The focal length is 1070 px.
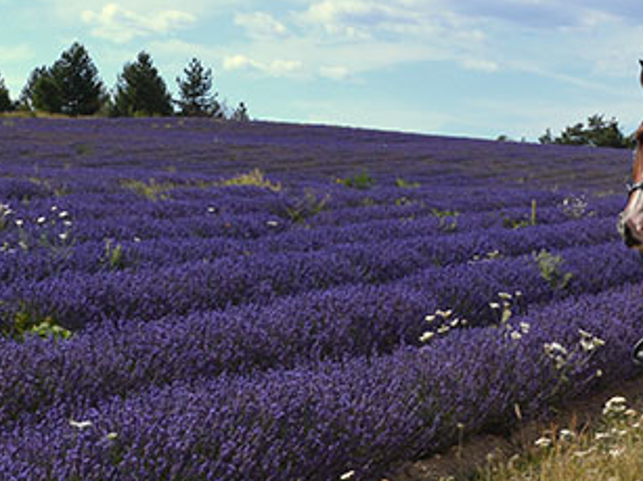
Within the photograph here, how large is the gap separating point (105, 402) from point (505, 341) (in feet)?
7.89

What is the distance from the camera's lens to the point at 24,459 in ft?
14.3

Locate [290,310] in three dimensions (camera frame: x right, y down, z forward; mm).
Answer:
(-182, 466, 7357)

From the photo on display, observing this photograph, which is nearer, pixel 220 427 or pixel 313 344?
pixel 220 427

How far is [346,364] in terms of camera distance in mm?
6078

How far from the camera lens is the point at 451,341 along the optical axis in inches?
260

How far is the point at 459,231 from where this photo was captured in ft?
44.6

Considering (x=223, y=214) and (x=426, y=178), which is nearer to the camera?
(x=223, y=214)

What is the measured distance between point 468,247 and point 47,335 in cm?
523

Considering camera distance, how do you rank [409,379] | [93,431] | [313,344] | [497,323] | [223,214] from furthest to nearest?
[223,214] → [497,323] → [313,344] → [409,379] → [93,431]

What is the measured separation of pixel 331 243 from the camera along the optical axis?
1184 cm

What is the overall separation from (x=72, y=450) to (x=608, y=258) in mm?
7642

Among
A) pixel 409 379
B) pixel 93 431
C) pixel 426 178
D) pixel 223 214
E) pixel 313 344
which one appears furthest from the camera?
pixel 426 178

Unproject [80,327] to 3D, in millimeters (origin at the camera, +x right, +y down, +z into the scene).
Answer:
(-1628, 600, 7999)

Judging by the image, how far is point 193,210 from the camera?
1512 centimetres

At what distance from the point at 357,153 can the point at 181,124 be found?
588 inches

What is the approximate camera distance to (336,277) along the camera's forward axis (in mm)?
9608

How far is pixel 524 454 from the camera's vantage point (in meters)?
5.92

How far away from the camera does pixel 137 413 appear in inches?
188

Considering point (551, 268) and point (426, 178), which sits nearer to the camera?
point (551, 268)

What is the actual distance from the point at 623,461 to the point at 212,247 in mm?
6785

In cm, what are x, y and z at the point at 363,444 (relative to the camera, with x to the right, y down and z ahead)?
(21, 95, 507)

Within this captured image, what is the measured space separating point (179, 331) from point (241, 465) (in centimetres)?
217
